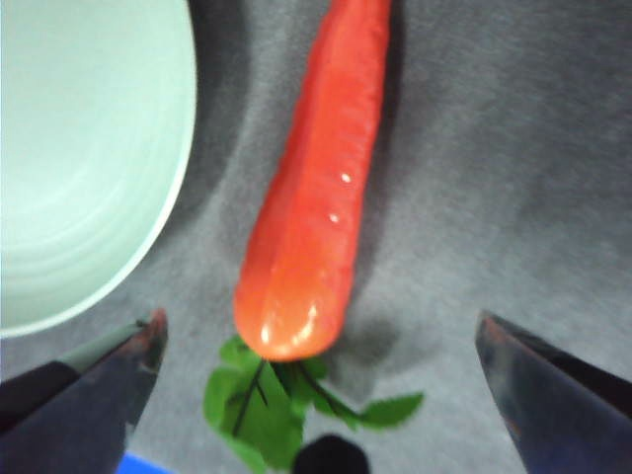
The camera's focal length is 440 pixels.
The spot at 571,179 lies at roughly 6.5 inches from the camera.
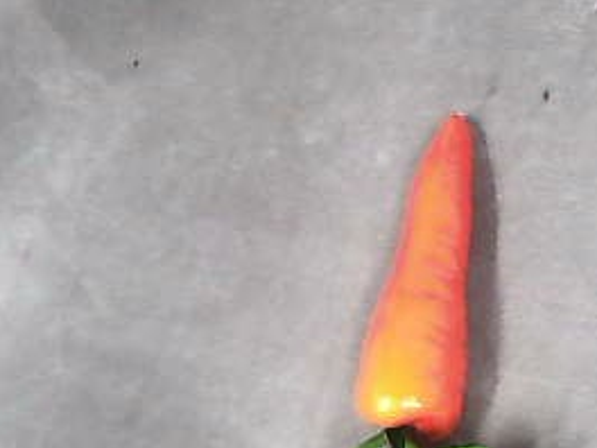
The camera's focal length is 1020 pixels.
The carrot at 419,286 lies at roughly 15.2 inches from the camera.
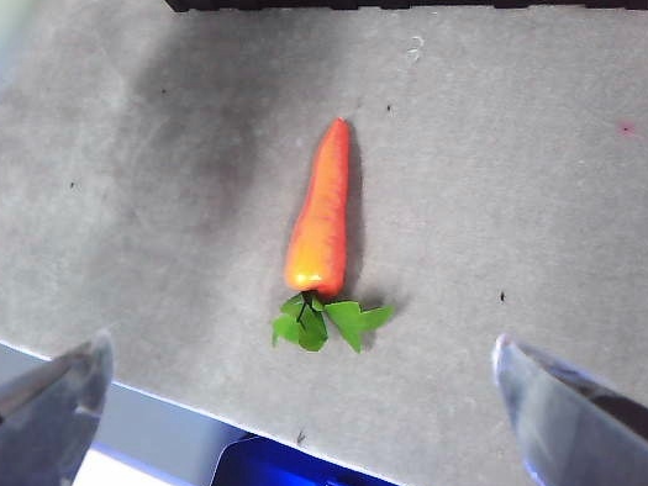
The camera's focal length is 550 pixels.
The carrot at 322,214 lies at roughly 15.2 inches from the camera.
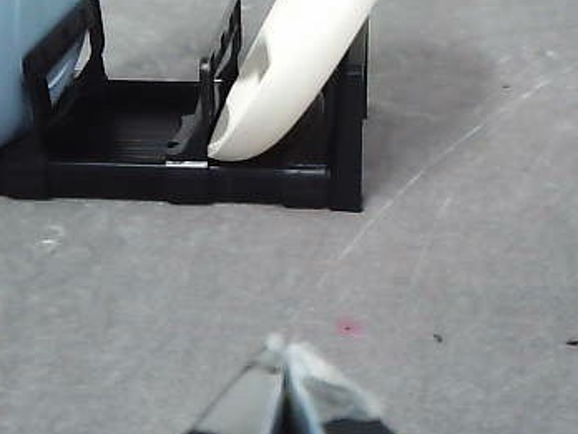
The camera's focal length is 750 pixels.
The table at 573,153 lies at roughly 16.6 inches from the camera.
